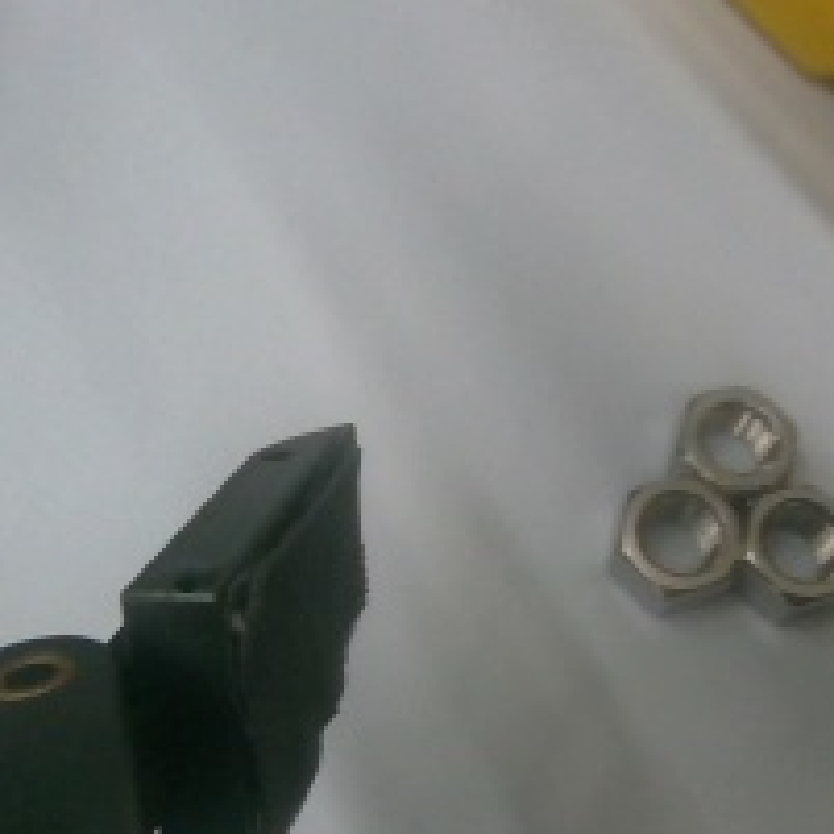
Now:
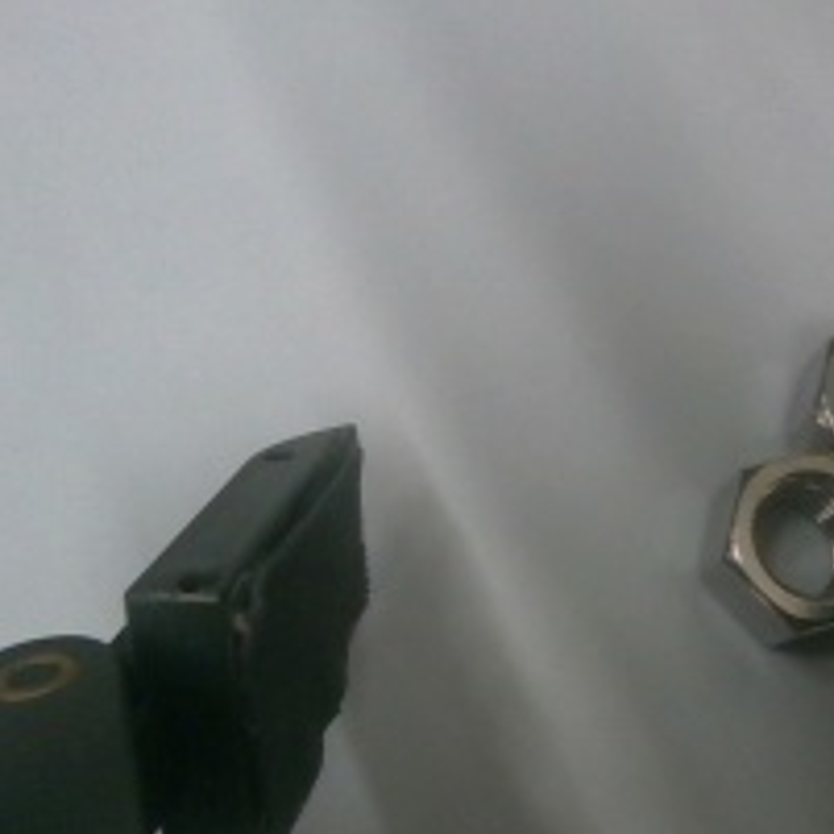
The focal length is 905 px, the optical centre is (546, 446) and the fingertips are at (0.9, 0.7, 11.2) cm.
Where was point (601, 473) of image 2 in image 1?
[532, 502]
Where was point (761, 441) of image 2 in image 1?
[647, 474]
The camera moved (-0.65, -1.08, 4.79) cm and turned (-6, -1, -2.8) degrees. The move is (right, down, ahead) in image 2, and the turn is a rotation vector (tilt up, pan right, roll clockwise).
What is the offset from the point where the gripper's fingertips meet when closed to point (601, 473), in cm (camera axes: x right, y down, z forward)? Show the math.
In image 1: (532, 502)
Lens distortion: small
Without the rotation = (532, 502) rotated by (6, 1, 2.8) degrees = (547, 407)
Shift in y = 407 - 473 = -66 px
Pixels from centre = 407 - 446 = -39 px
Depth = (focal length * move down - pixels from centre * move ahead) / shift = (905 * (-1.08) - (-39) * 4.79) / (-66) = (-977.4 - (-186.81)) / (-66) = -790.59 / (-66) = 12.0 cm
Right of the camera = (x - centre x) * depth / focal length = (601 - 546) * 12.0 / 905 = 0.7 cm
Down from the camera = (y - centre y) * depth / focal length = (473 - 446) * 12.0 / 905 = 0.4 cm
Offset = (right, down, depth) - fingertips = (0.7, 0.4, 12.0) - (0.9, 0.7, 11.2) = (-0.2, -0.3, 0.8) cm
Between the fingers? maybe
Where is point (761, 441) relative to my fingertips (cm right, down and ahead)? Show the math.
In image 1: (647, 474)
Lens distortion: small
Without the rotation = (647, 474) rotated by (6, 1, 2.8) degrees = (664, 384)
Shift in x = 664 - 761 = -97 px
Pixels from centre = 664 - 546 = 118 px
Depth = (focal length * move right - pixels from centre * move ahead) / shift = (905 * (-0.65) - 118 * 4.79) / (-97) = (-588.25 - 565.22) / (-97) = -1153.47 / (-97) = 11.9 cm
Right of the camera = (x - centre x) * depth / focal length = (761 - 546) * 11.9 / 905 = 2.8 cm
Down from the camera = (y - centre y) * depth / focal length = (441 - 446) * 11.9 / 905 = -0.1 cm
Offset = (right, down, depth) - fingertips = (2.8, -0.1, 11.9) - (0.9, 0.7, 11.2) = (1.9, -0.8, 0.7) cm
Between the fingers? maybe
